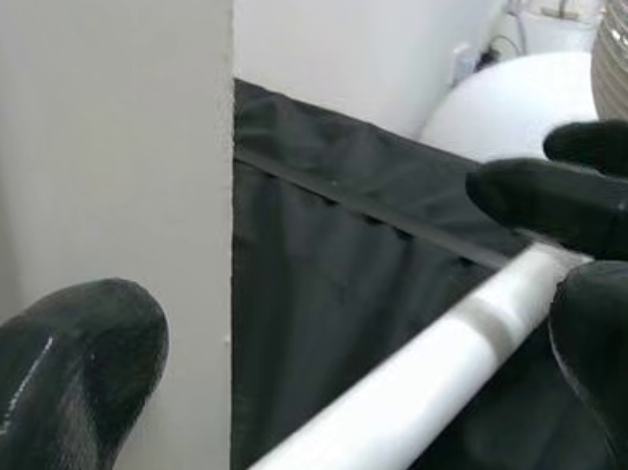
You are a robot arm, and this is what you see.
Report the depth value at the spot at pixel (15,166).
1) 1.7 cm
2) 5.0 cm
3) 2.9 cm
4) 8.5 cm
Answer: 4)
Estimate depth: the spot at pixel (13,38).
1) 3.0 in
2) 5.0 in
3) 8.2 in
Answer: 1)
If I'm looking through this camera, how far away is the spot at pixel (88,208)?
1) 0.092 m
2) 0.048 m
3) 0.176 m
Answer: 1)
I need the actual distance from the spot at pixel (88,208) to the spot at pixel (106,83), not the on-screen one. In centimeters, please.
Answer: 1.8 cm
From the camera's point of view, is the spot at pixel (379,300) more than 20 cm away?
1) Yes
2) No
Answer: 1)
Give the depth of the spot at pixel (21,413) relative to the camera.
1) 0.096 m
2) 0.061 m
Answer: 2)
